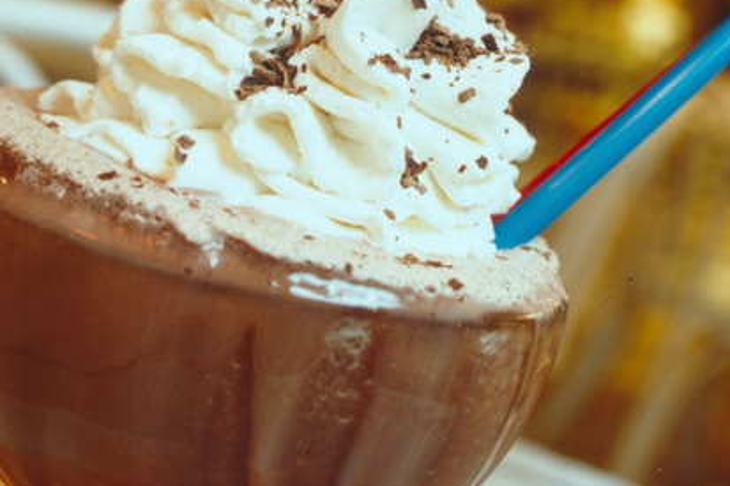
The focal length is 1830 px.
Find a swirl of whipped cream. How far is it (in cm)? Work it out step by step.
Location: (313, 85)
Opposite edges: (101, 39), (529, 135)
Apparent size = √((529 − 101)² + (135 − 39)²) = 439 px
Physical size ≈ 9.2 cm
Distance from the camera = focal length × physical size ÷ apparent size = 1830 × 9.2 ÷ 439 = 38.4 cm
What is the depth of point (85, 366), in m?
0.34
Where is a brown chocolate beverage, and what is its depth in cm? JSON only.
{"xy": [207, 366], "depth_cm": 33.7}
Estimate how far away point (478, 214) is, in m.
0.39
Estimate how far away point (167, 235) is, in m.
0.34
